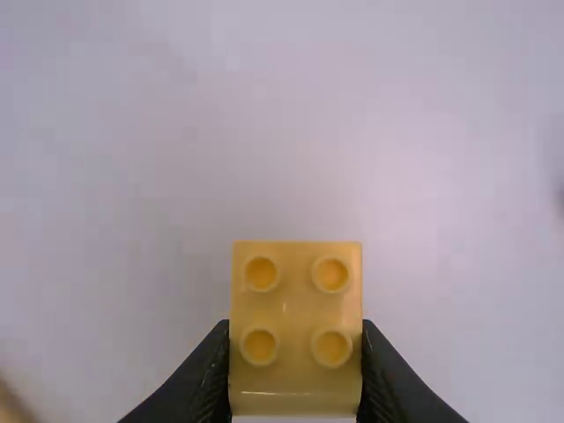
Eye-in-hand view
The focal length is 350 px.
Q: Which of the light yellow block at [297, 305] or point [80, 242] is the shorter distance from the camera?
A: light yellow block at [297, 305]
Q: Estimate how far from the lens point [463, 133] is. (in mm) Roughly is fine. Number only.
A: 179
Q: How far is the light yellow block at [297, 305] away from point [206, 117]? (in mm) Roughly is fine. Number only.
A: 140
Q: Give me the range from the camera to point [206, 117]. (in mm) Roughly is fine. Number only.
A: 191
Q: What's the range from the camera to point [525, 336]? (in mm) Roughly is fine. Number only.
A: 178
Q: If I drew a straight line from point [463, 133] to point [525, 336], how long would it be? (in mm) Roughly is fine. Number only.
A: 111
